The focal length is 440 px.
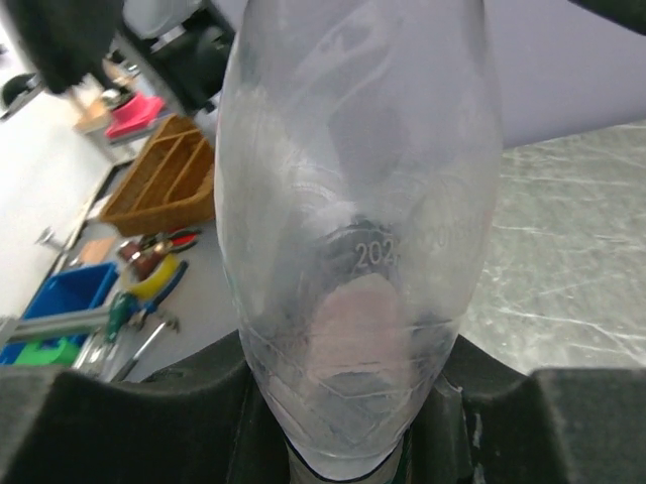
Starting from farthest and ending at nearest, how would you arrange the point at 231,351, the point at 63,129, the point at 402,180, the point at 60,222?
the point at 63,129 > the point at 60,222 > the point at 231,351 > the point at 402,180

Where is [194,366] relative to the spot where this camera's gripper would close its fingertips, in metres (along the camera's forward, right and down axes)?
(-0.066, -0.034, 0.005)

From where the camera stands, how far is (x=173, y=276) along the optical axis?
81.2 cm

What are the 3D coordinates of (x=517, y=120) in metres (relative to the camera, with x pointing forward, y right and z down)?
(0.686, 0.319, -0.200)

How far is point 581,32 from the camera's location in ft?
1.871

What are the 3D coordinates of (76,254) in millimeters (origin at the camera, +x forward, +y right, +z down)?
(2700, -1423, 73)

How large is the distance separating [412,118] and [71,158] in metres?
3.325

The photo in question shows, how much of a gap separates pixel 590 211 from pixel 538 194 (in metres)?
0.079

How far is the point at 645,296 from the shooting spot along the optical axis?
18.02 inches

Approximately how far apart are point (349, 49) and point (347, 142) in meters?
0.014

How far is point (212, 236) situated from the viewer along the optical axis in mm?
875

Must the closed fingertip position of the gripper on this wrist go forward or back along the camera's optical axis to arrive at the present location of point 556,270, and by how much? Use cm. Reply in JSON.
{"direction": "forward", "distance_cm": 37.7}

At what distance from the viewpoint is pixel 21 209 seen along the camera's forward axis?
2.504 m

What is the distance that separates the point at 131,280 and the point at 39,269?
2.063m

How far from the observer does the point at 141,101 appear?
1.348 m

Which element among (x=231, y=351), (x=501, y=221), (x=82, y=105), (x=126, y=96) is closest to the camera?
(x=231, y=351)

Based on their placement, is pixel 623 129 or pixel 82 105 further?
pixel 82 105

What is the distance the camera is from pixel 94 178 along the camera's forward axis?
10.132 feet

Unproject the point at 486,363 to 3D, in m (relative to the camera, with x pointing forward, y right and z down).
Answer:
(0.080, 0.031, 0.023)

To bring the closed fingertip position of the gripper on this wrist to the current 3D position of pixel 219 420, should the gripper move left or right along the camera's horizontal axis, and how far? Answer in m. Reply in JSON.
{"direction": "left", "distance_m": 0.025}

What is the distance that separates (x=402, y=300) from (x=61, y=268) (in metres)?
2.923

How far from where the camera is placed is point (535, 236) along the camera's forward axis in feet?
1.877

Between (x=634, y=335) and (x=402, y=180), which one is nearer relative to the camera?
(x=402, y=180)

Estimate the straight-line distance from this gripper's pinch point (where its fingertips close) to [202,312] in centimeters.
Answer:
63.6

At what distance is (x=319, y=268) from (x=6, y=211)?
9.394 ft

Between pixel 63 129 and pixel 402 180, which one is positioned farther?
pixel 63 129

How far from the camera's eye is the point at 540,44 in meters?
0.593
